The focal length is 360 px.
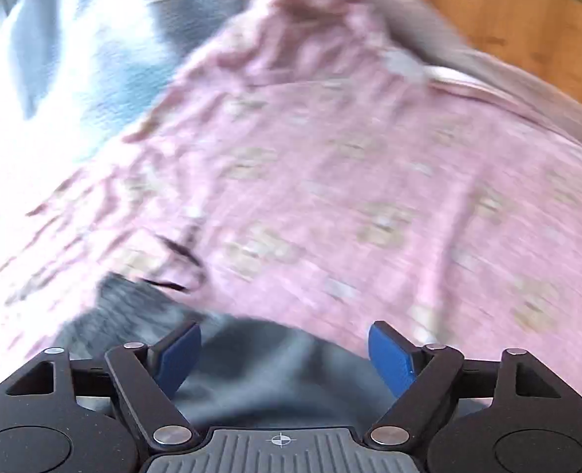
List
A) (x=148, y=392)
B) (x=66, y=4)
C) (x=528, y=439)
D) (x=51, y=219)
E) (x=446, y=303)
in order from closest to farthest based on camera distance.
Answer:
(x=528, y=439) < (x=148, y=392) < (x=446, y=303) < (x=51, y=219) < (x=66, y=4)

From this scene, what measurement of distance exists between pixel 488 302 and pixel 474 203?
0.407 ft

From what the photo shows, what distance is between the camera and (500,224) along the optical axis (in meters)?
0.366

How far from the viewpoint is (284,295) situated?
1.089 ft

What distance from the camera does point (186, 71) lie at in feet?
1.816

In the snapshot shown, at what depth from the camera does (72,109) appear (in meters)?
0.563

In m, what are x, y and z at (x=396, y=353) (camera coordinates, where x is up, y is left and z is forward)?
(-0.036, -0.032, 0.106)

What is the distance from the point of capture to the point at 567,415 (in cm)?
5.3

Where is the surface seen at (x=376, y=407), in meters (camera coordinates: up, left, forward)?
(-0.134, -0.069, 0.265)

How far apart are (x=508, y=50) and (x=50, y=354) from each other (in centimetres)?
67.1

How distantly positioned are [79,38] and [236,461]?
2.708 feet

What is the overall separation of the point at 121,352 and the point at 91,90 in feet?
2.156

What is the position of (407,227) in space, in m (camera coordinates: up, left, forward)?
(0.009, -0.120, 0.369)

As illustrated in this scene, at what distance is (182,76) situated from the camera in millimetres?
554

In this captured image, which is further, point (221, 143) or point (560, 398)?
point (221, 143)

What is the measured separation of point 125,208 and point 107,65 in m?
0.351

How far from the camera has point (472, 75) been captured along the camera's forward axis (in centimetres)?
53.8

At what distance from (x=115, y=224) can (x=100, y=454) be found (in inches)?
16.41

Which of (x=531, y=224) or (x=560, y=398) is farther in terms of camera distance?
(x=531, y=224)

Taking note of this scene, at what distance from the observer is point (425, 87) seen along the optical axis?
0.534 m

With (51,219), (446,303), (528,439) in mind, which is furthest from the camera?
(51,219)

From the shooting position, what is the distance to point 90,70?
58.2cm

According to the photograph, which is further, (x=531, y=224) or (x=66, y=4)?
(x=66, y=4)
